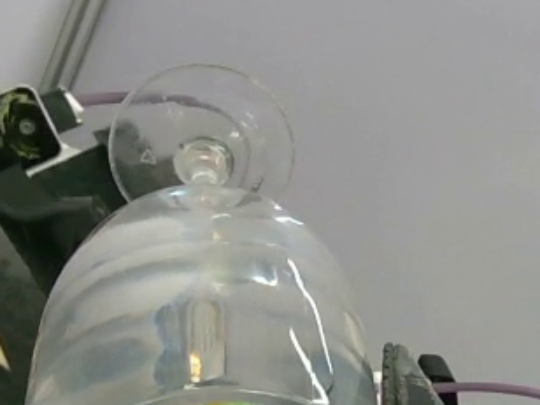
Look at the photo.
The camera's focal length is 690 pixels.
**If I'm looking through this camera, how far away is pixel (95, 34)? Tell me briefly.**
It's roughly 93.6cm from the lens.

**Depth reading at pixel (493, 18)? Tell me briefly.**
Depth: 79.1cm.

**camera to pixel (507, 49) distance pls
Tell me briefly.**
Roughly 79.6cm.

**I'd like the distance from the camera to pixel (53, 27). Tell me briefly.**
91.5cm.

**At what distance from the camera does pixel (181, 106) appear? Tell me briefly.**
Depth: 25.3cm.

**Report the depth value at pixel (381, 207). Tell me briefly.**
88.8cm from the camera.

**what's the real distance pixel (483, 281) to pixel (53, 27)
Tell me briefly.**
It comes to 63.5cm.

